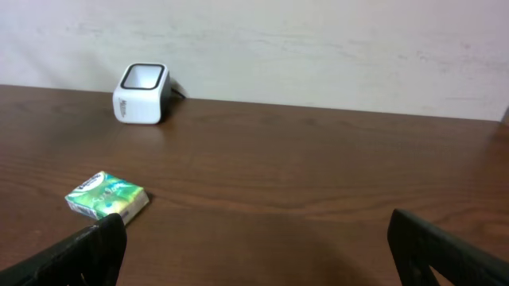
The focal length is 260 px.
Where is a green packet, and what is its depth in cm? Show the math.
Location: (106, 195)
Edges: (78, 186), (137, 211)
Apparent size = √((137 - 78)² + (211 - 186)²) = 64 px
Physical size ≈ 7.4 cm
Depth = focal length × physical size / apparent size = 260 × 7.4 / 64 = 30.1 cm
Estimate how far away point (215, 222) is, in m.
0.30
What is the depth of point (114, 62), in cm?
57.2
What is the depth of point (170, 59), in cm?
55.9
